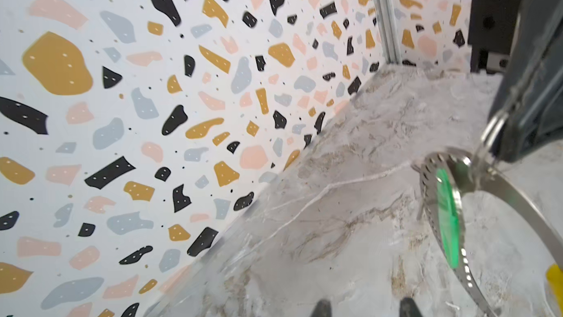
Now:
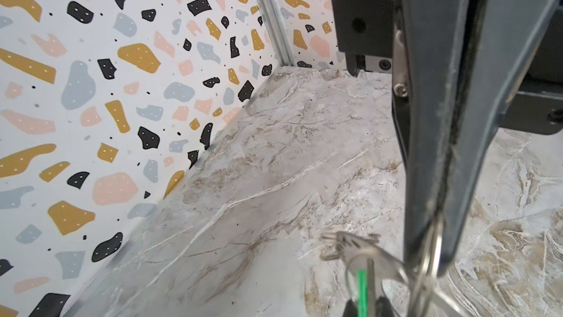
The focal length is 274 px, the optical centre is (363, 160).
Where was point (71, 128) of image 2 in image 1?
[234, 107]
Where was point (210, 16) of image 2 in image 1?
[335, 19]
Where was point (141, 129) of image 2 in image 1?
[275, 112]
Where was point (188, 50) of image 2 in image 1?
[315, 48]
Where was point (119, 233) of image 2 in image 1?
[252, 192]
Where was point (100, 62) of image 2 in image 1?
[256, 58]
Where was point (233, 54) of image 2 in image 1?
[348, 52]
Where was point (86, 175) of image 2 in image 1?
[238, 144]
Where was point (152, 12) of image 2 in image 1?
[295, 17]
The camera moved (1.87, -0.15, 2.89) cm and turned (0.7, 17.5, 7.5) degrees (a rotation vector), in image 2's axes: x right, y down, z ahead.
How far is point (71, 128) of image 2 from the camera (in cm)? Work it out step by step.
Same point in image 1: (234, 107)
Lens distortion: small
Corrected for the turn = (234, 107) rotated by (-0.7, -17.5, -7.5) degrees = (103, 126)
Parallax in x = 103 - 71 = 32 px
Pixels from centre = 103 - 363 = -260 px
Depth = (focal length * move right - pixels from centre * move ahead) / parallax = (274 * 1.87 - (-260) * 2.89) / 32 = (512.38 - (-751.4)) / 32 = 1263.78 / 32 = 39.5 cm
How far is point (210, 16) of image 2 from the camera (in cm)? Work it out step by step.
Same point in image 1: (335, 19)
Lens distortion: small, but non-square pixels can throw off triangulation
Depth ≈ 57.2 cm
